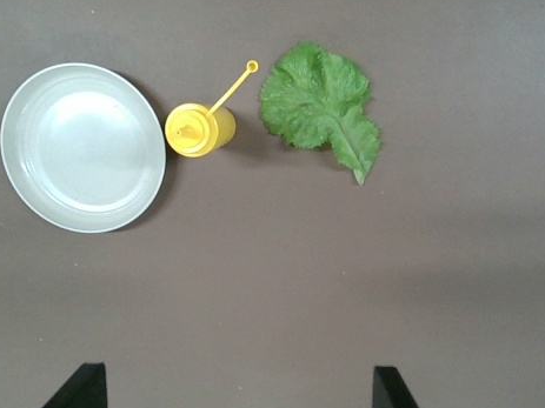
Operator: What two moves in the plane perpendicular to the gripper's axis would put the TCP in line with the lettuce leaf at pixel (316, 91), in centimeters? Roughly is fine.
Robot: 6 cm to the right and 15 cm up
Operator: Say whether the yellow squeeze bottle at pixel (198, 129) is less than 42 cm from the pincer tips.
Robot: Yes
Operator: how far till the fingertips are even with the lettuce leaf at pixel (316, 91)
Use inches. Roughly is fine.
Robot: 14 in
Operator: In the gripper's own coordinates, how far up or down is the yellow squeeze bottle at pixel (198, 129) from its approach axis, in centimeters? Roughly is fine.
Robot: 10 cm up
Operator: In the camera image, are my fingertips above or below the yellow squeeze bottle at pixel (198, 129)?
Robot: Below
